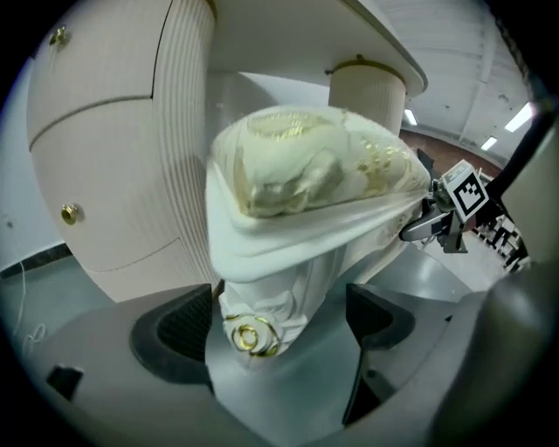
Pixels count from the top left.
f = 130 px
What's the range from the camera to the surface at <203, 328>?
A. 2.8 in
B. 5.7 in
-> A
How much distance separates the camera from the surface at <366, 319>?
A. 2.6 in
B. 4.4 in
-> A
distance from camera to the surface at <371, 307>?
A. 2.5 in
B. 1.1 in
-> A
